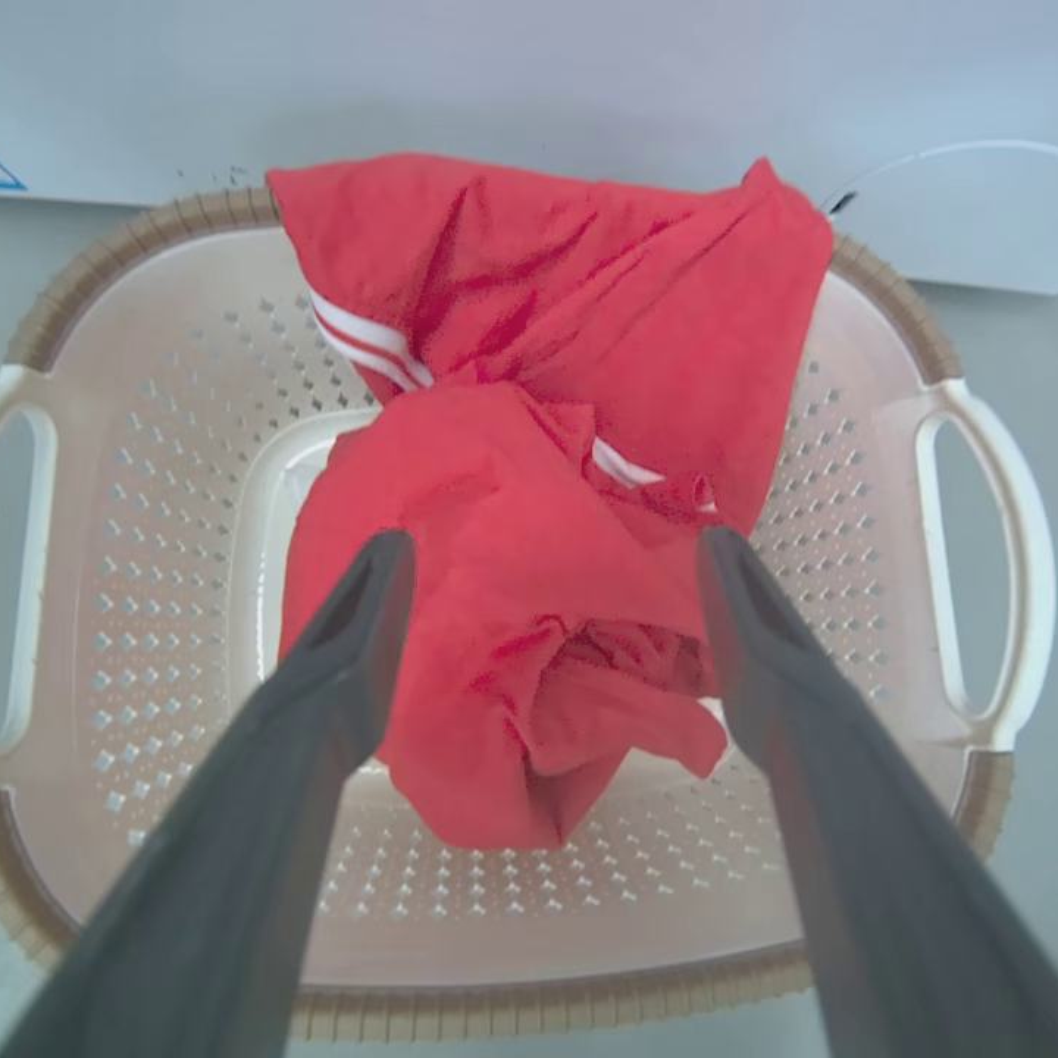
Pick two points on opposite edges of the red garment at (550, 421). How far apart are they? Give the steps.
Real span ≈ 22.3 cm
Edge pixels: (550, 177), (550, 845)
Span in the image = 845 - 177 = 668 px
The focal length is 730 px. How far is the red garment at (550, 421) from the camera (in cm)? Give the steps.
Distance = focal length × real span / span in the image = 730 × 22.3 / 668 = 24.4 cm
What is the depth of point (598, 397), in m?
0.283
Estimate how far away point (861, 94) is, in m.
0.250
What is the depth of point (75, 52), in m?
0.249
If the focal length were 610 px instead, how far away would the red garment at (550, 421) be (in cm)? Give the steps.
Distance = focal length × real span / span in the image = 610 × 22.3 / 668 = 20.4 cm
